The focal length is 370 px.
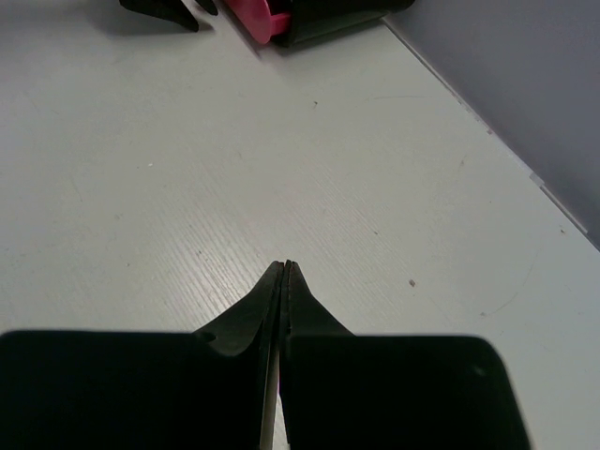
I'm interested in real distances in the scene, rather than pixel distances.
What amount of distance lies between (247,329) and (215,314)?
209 mm

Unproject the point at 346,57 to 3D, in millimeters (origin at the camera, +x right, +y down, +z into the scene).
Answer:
(54, -203, 428)

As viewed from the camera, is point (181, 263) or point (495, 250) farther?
point (495, 250)

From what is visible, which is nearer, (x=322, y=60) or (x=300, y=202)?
(x=300, y=202)

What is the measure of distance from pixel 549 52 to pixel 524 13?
0.05 metres

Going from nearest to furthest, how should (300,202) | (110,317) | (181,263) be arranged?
(110,317) < (181,263) < (300,202)

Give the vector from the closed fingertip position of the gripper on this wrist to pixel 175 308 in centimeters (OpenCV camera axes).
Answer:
(-8.7, 4.2, 12.5)

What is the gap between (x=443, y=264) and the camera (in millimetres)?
348

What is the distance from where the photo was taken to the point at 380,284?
323 millimetres

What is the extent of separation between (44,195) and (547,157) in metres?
0.51

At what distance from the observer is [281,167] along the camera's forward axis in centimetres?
34.6

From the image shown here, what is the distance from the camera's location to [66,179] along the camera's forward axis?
29.2cm

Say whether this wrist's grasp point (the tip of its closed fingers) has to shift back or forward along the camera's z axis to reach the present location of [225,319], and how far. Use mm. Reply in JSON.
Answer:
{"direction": "back", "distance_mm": 60}

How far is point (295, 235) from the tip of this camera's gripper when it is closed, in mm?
173

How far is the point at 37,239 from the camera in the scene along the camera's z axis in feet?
0.88

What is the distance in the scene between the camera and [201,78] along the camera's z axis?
36.5 cm

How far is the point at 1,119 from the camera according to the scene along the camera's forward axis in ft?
0.98

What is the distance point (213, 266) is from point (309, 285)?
80 millimetres

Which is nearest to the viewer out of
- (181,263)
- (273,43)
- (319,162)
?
(181,263)

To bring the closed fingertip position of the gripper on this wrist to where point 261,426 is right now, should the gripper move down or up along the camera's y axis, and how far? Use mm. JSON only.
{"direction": "down", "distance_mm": 21}

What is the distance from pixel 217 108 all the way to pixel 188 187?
9.1cm

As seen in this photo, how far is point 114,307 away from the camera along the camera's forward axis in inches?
10.42

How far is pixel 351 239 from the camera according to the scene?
13.13 inches

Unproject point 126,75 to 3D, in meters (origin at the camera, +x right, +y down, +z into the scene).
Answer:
(-0.165, -0.147, 0.345)

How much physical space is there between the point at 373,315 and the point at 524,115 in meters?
0.31

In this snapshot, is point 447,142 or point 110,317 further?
point 447,142

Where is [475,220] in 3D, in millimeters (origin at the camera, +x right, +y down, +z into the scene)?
(182, -10, 379)
